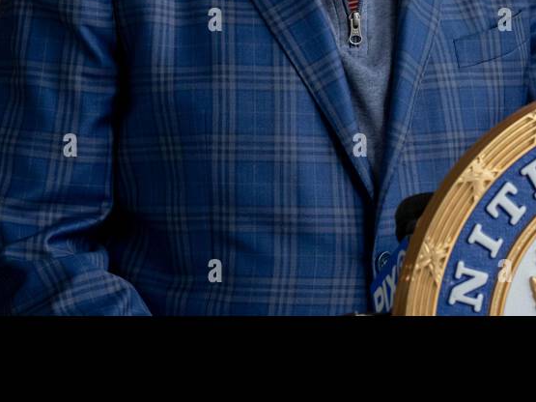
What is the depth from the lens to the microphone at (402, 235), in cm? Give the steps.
Edge pixels: (418, 193), (373, 314)
Real span parallel to the image plane ≈ 8.7 cm
Apparent span = √((418 - 373)² + (314 - 193)²) = 129 px
Focal length ≈ 4010 px
Depth = focal length × real span / apparent span = 4010 × 8.7 / 129 = 270.4 cm
